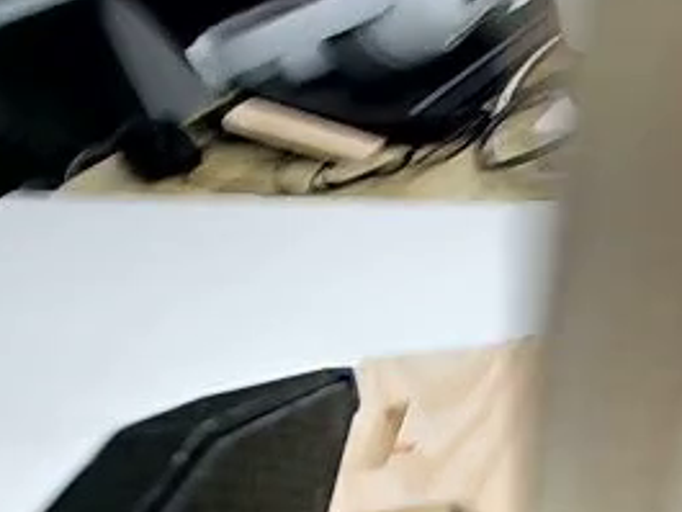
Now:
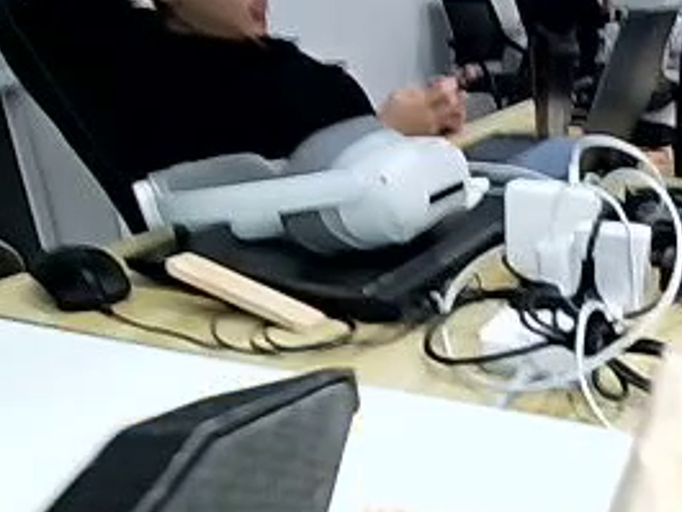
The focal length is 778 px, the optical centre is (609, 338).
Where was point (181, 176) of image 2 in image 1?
[232, 25]
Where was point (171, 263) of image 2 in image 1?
[227, 119]
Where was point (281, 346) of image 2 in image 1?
[336, 182]
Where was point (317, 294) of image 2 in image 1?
[371, 121]
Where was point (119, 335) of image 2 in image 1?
[193, 200]
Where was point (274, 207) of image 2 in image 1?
[315, 37]
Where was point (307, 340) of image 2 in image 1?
[361, 171]
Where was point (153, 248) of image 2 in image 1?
[218, 108]
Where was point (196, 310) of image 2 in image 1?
[260, 162]
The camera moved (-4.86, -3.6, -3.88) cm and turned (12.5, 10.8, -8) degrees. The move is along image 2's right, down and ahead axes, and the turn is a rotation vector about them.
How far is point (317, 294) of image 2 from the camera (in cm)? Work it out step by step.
Match in image 1: (371, 121)
Lens distortion: small
With the camera's turn undone = (371, 121) rotated by (-12.5, -10.8, 8) degrees = (236, 245)
Parallax in x = 236 - 317 = -81 px
Pixels from centre = 236 - 609 = -373 px
Depth = (focal length · move right - pixels from centre · move ahead) / parallax = (778 · (-4.86) - (-373) · (-3.88)) / (-81) = (-3781.08 - 1447.24) / (-81) = -5228.32 / (-81) = 64.5 cm
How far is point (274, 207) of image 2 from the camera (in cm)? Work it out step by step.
Match in image 1: (315, 37)
Lens distortion: small
With the camera's turn undone = (315, 37) rotated by (-12.5, -10.8, 8) degrees = (195, 154)
Parallax in x = 195 - 274 = -79 px
Pixels from centre = 195 - 609 = -414 px
Depth = (focal length · move right - pixels from centre · move ahead) / parallax = (778 · (-4.86) - (-414) · (-3.88)) / (-79) = (-3781.08 - 1606.32) / (-79) = -5387.4 / (-79) = 68.2 cm
